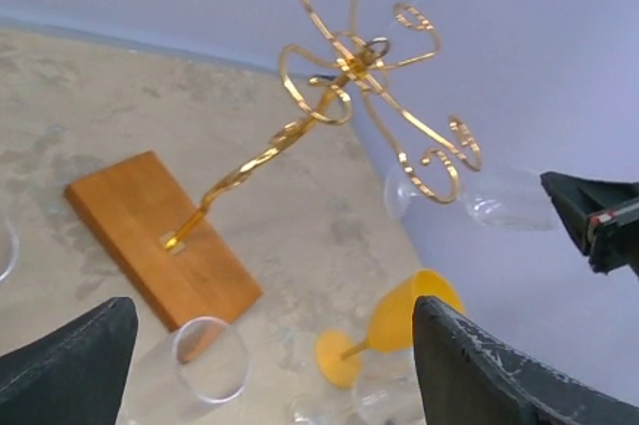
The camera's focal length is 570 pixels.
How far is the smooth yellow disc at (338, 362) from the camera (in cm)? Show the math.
True span ≈ 7.1 cm
Edge pixels: (338, 331), (338, 387)
Apparent span = 387 − 331 = 56 px
Depth = focal length × true span ÷ apparent span = 570 × 7.1 ÷ 56 = 72.3 cm
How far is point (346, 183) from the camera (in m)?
0.926
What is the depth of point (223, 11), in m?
0.828
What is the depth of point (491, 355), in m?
0.102
